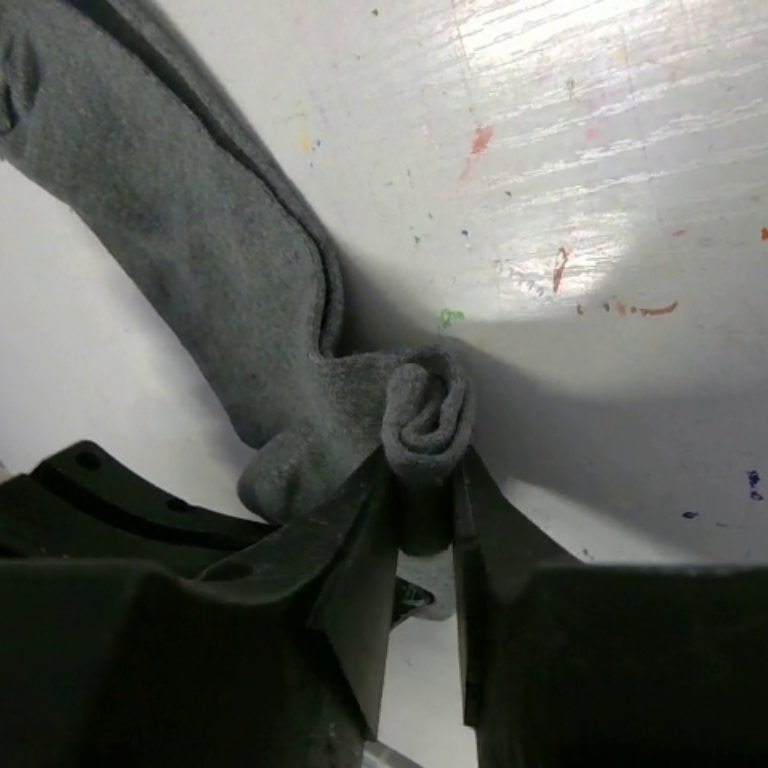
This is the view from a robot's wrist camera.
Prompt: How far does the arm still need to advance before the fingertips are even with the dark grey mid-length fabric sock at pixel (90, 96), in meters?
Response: 0.081 meters

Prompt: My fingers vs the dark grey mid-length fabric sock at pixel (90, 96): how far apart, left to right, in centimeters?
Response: Left 9.0 centimeters

